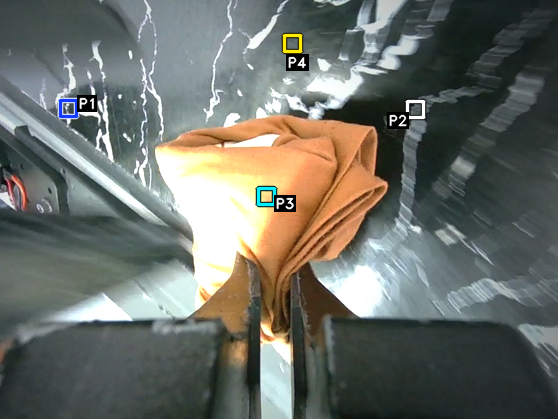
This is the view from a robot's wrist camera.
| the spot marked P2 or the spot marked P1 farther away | The spot marked P1 |
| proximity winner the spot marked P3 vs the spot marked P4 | The spot marked P3 |
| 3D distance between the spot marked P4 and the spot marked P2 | 58 mm |
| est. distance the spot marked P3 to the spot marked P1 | 220 mm |
